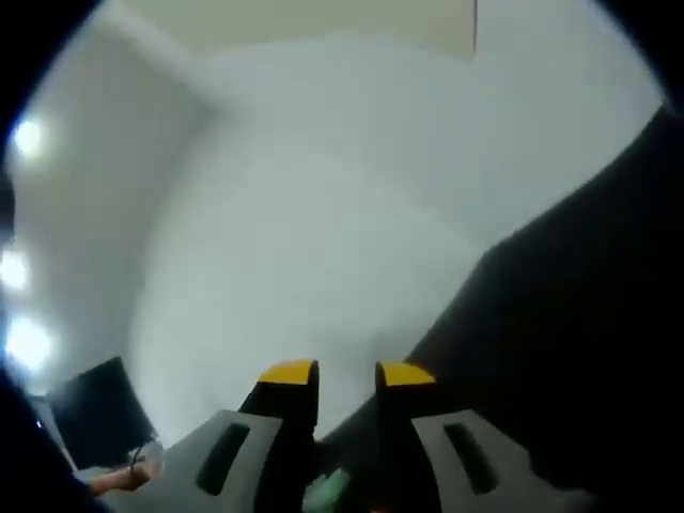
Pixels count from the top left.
For this image, is the camera closer to pixel (162, 219) or not, when compared with pixel (257, 289)?
A. No B. Yes
Answer:
A. No
In three-dimensional space, how far apart are pixel (308, 233) and pixel (297, 242)?
A. 0.044m B. 0.082m
Answer:
A. 0.044m
Where along the depth axis is pixel (308, 233), counting from the camera?
A. 0.165m B. 0.700m C. 0.080m D. 0.339m
Answer:
B. 0.700m
What's the distance to pixel (429, 220) from the camera position?
A. 0.361m B. 0.603m C. 1.007m D. 0.216m
Answer:
B. 0.603m
Report the depth value at pixel (297, 242).
A. 1.484m B. 0.704m C. 1.022m
Answer:
B. 0.704m
Which is farther away in this picture, pixel (353, 295) or pixel (257, 423)?
A. pixel (353, 295) B. pixel (257, 423)
Answer:
A. pixel (353, 295)
